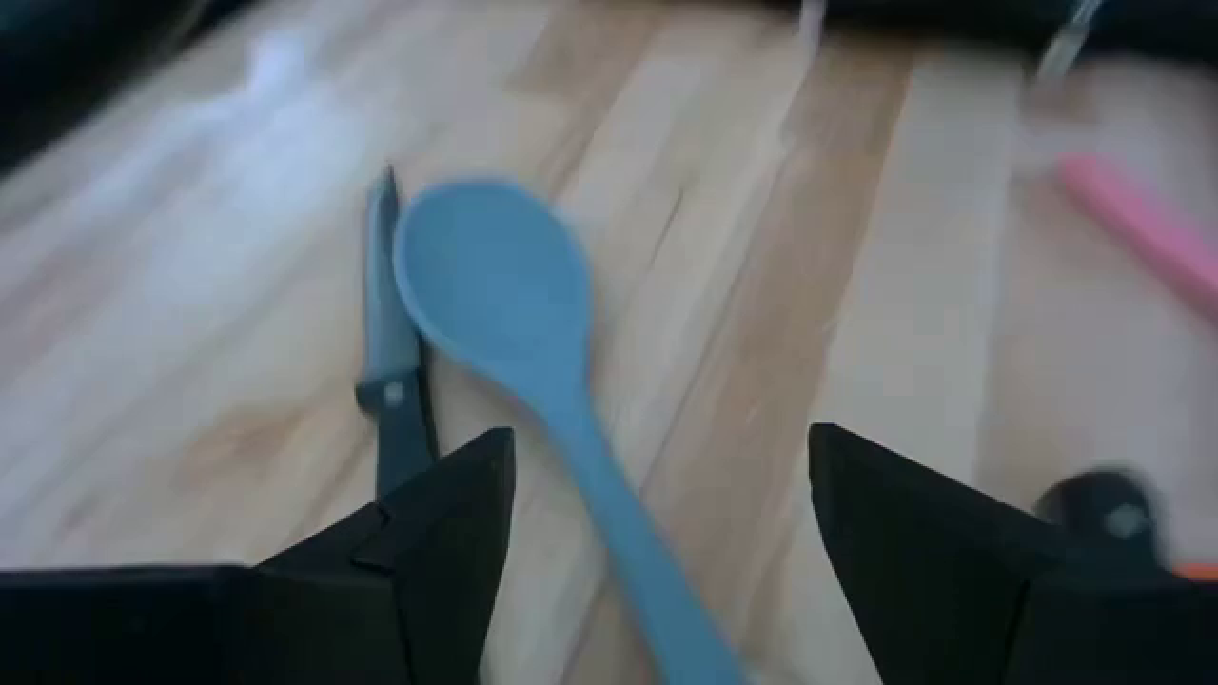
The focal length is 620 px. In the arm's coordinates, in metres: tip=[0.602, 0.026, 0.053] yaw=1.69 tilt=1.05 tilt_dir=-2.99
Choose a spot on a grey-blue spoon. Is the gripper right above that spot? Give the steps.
Grey-blue spoon: at (499, 286)
Going straight down, the gripper lands at: (669, 555)
Error right in the image ≈ -0.048 m
Error up in the image ≈ 0.081 m
Image right, in the arm's axes = (cos(yaw), sin(yaw)) = (cos(1.69), sin(1.69)) = (-0.119, 0.993)
Image up, in the arm's axes = (-sin(yaw), cos(yaw)) = (-0.993, -0.119)
Move = error right * image right + error up * image up = -0.048 * (-0.119, 0.993) + 0.081 * (-0.993, -0.119) = (-0.075, -0.057) m
Target = tip + move = (0.602, 0.026) + (-0.075, -0.057) = (0.527, -0.031) m
Length of the move = sqrt((-0.075)^2 + (-0.057)^2) = 0.094 m
Lined up (within 0.02 m)? 0.094 >= 0.02, so no
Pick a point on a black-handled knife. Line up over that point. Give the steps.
Black-handled knife: at (389, 371)
Going straight down, the gripper lands at: (669, 555)
Error right in the image ≈ -0.081 m
Error up in the image ≈ 0.057 m
Image right, in the arm's axes = (cos(yaw), sin(yaw)) = (cos(1.69), sin(1.69)) = (-0.119, 0.993)
Image up, in the arm's axes = (-sin(yaw), cos(yaw)) = (-0.993, -0.119)
Move = error right * image right + error up * image up = -0.081 * (-0.119, 0.993) + 0.057 * (-0.993, -0.119) = (-0.047, -0.087) m
Target = tip + move = (0.602, 0.026) + (-0.047, -0.087) = (0.555, -0.061) m
Length of the move = sqrt((-0.047)^2 + (-0.087)^2) = 0.099 m
Lined up before the move (within 0.02 m)? 0.099 >= 0.02, so no
